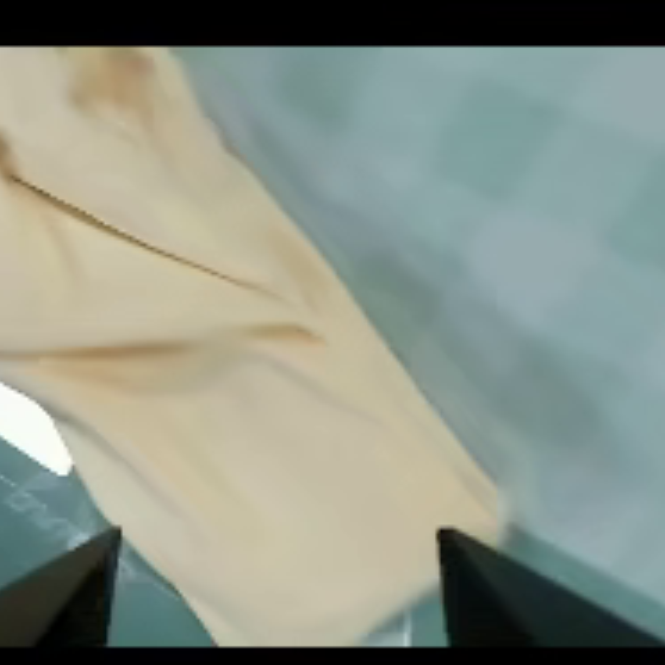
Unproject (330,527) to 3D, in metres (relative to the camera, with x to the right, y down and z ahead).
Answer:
(-0.001, 0.088, 0.366)

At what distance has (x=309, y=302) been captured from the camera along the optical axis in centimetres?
34.8

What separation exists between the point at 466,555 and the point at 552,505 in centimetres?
17.6

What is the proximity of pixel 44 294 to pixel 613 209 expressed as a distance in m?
0.24

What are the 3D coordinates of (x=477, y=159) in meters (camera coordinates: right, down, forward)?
(0.055, -0.066, 0.324)

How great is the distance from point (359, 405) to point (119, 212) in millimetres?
134

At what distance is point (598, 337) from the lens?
32.0cm

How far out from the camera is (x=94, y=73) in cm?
35.0

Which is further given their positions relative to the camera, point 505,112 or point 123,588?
point 123,588

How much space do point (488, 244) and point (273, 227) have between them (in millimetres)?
89

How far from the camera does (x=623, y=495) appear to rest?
1.076 ft

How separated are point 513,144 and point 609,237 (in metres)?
0.05

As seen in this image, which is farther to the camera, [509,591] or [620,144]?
[620,144]

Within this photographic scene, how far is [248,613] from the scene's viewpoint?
1.270 feet

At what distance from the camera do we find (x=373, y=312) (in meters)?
0.36

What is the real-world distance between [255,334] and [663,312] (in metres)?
0.16

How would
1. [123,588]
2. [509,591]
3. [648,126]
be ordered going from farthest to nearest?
[123,588], [648,126], [509,591]

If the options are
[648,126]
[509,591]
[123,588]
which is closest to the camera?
[509,591]

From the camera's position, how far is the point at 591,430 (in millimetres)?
328

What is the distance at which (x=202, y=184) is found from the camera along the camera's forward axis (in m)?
0.35

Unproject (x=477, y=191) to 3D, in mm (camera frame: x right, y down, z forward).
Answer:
(56, -54, 327)

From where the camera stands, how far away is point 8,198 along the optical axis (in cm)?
36.8
